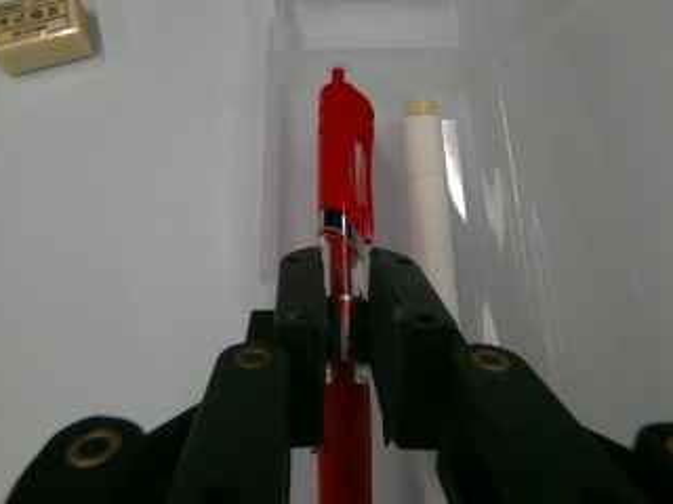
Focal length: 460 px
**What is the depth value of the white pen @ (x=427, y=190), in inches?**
Roughly 5.4 in

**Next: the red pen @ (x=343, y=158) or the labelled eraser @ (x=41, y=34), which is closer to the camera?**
The red pen

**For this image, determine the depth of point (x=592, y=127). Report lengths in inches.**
Roughly 6.4 in

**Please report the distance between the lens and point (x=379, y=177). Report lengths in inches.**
Roughly 6.0 in

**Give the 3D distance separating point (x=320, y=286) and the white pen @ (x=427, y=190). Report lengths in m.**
Roughly 0.067 m

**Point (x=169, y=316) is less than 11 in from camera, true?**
Yep

